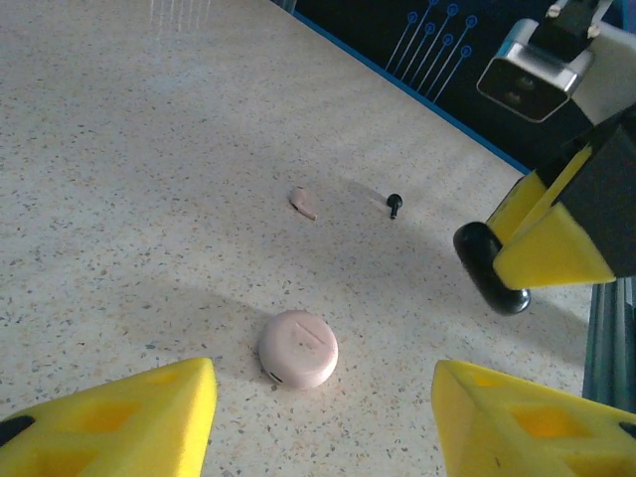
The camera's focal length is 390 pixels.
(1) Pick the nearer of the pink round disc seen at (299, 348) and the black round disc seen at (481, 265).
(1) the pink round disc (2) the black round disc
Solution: (2)
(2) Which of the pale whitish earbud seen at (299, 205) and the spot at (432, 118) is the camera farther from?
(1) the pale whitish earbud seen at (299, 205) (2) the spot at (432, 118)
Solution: (2)
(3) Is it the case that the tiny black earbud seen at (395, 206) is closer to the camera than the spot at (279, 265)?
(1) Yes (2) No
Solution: (2)
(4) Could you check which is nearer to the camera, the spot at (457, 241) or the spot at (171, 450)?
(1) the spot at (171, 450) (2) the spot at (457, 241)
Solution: (1)
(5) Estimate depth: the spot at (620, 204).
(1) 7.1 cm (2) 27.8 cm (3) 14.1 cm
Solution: (3)
